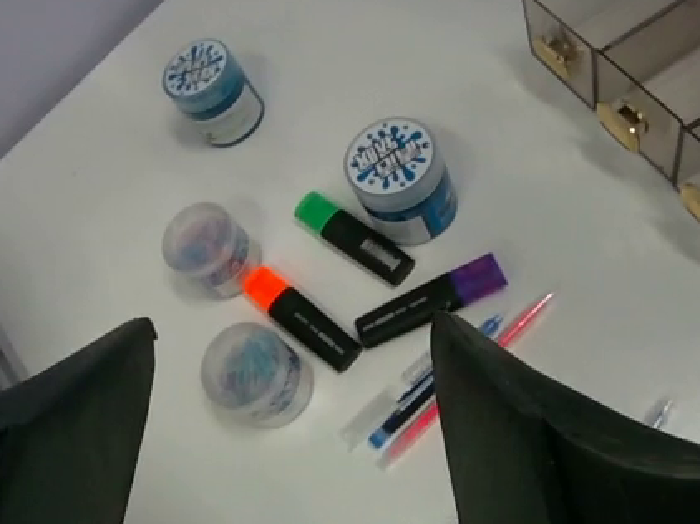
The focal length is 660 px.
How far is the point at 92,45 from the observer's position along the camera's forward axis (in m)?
0.70

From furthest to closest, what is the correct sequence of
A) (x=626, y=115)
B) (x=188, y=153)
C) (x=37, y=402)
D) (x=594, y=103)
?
(x=188, y=153), (x=594, y=103), (x=626, y=115), (x=37, y=402)

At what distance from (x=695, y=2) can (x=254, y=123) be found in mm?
342

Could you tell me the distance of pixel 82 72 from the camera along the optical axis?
0.71m

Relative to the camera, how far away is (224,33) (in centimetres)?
64.0

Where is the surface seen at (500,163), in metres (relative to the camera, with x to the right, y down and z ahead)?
(0.108, -0.072, 0.480)

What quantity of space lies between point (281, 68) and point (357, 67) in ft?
0.25

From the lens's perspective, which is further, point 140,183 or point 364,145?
point 140,183

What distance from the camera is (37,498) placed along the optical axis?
85 mm

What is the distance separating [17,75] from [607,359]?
2.061 feet

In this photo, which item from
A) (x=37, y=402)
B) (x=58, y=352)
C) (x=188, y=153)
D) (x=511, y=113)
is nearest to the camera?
(x=37, y=402)

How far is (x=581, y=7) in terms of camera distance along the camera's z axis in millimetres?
488

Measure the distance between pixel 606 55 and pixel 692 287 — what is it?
0.16 m

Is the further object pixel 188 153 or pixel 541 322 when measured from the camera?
pixel 188 153

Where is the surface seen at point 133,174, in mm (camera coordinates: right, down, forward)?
(-202, -81, 599)

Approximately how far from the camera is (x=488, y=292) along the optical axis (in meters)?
0.43

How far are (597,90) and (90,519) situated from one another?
1.417 feet

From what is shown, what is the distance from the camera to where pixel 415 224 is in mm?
449

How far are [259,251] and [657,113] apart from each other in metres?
0.29

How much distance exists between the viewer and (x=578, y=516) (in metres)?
0.07

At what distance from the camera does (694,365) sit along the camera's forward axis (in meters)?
0.38

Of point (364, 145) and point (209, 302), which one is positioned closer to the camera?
point (364, 145)

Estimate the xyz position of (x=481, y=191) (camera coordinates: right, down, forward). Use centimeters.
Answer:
(9.4, -5.1, 47.5)
